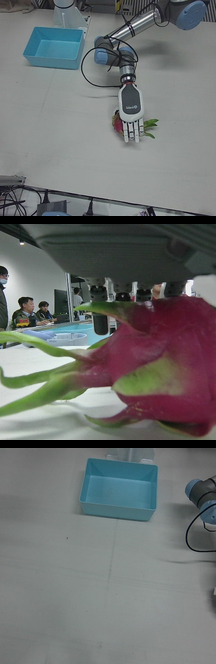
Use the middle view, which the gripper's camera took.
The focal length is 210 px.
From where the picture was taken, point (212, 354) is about 10 centimetres away.
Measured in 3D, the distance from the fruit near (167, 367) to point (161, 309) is 3 centimetres.
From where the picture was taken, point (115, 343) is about 13 centimetres away.
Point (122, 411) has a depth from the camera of 16 centimetres.
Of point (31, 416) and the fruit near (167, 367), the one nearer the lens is the fruit near (167, 367).
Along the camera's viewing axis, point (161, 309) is 12 centimetres out.
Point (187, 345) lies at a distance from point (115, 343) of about 4 centimetres.
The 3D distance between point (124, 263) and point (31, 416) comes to 18 centimetres.
